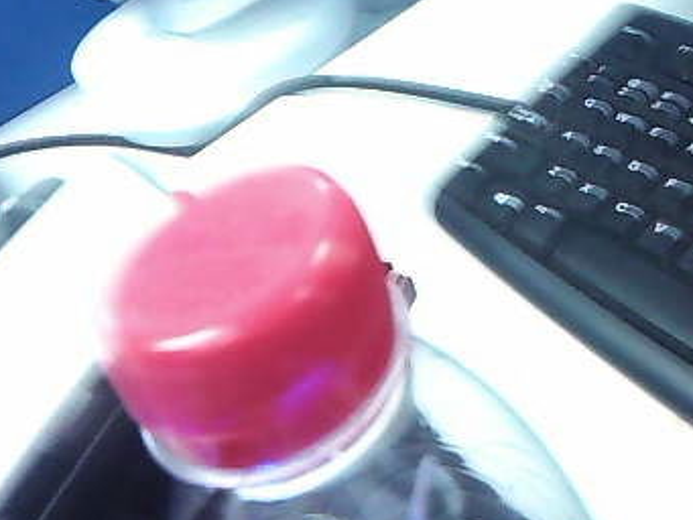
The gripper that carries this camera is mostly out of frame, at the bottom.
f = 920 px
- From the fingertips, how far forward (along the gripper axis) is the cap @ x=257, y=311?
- roughly 0.2 inches
